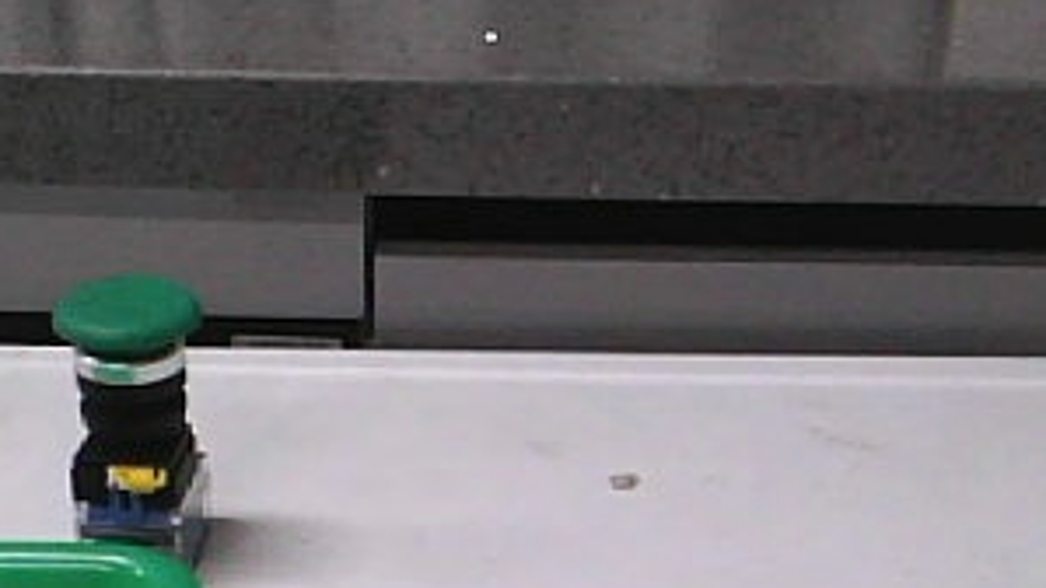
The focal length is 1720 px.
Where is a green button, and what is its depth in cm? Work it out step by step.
Pixel: (127, 316)
Opposite edges: (54, 315), (201, 315)
Apparent size = 201 − 54 = 147 px
Real size ≈ 3.7 cm
Distance from the camera = focal length × real size / apparent size = 1720 × 3.7 / 147 = 43.3 cm
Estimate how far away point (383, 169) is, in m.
0.560
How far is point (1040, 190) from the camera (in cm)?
55.5
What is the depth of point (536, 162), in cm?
55.7
